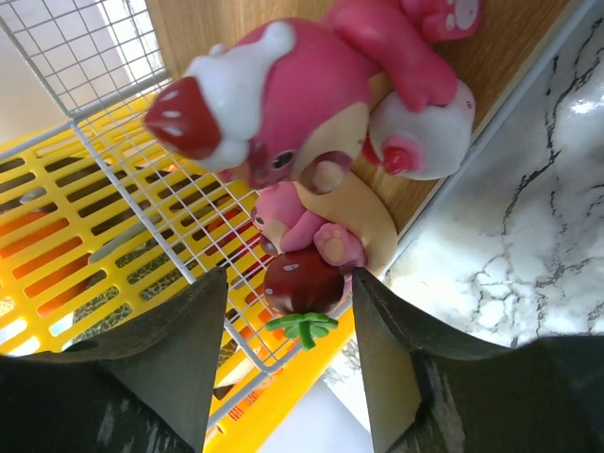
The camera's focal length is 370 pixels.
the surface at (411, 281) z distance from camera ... 19.1cm.
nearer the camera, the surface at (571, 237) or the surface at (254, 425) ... The surface at (571, 237).
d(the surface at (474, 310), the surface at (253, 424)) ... 14.1cm.
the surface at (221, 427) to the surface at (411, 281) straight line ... 13.5cm.
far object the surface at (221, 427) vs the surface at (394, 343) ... The surface at (221, 427).
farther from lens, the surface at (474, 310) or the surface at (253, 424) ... The surface at (253, 424).
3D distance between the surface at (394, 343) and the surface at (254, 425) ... 16.8cm.
